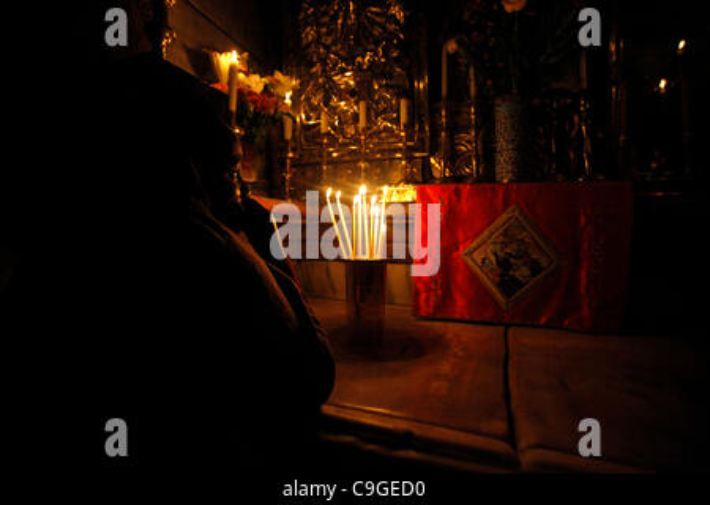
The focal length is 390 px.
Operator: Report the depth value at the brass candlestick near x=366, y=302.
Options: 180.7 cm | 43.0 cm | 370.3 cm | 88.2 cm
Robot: 88.2 cm
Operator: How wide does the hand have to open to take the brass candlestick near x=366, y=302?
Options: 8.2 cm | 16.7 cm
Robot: 8.2 cm
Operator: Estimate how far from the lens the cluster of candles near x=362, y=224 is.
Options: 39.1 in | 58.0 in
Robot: 39.1 in
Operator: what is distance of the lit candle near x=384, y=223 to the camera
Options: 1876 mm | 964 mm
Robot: 964 mm
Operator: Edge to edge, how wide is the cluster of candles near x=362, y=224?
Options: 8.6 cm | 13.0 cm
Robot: 13.0 cm
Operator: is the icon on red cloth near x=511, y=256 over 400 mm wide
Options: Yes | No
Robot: No
